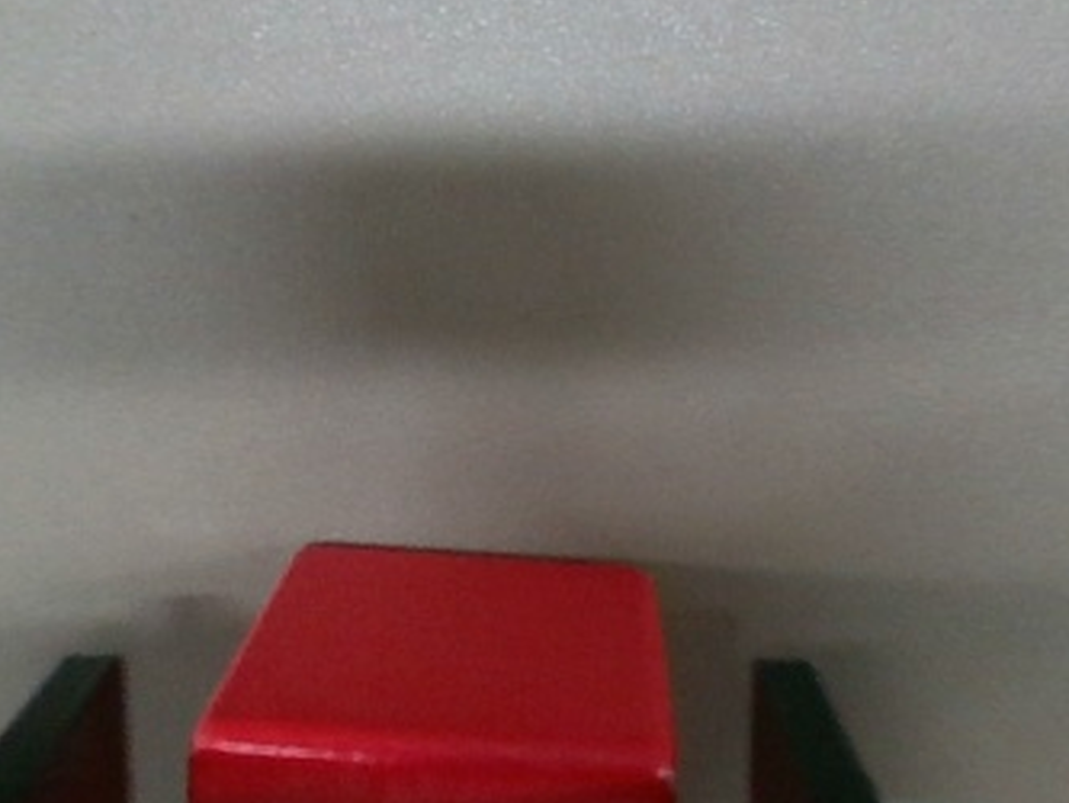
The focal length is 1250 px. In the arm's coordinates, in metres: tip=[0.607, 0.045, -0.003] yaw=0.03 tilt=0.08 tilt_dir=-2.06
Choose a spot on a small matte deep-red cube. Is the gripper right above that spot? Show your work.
Small matte deep-red cube: at (434, 762)
Going straight down, the gripper lands at: (439, 702)
Error right in the picture ≈ 0.004 m
Error up in the picture ≈ 0.017 m, after correcting for the viewing angle (in raw pixels, the point is below the landing spot)
Picture right, in the arm's axes = (cos(yaw), sin(yaw)) = (cos(0.03), sin(0.03)) = (1.000, 0.030)
Picture up, in the arm's axes = (-sin(yaw), cos(yaw)) = (-0.030, 1.000)
Move = error right × picture right + error up × picture up = 0.004 × (1.000, 0.030) + 0.017 × (-0.030, 1.000) = (0.003, 0.017) m
Goal = tip + move = (0.607, 0.045) + (0.003, 0.017) = (0.610, 0.062) m
Length of the move = √(0.003² + 0.017²) = 0.017 m
Lined up (within 0.02 m)? 0.017 < 0.02, so yes
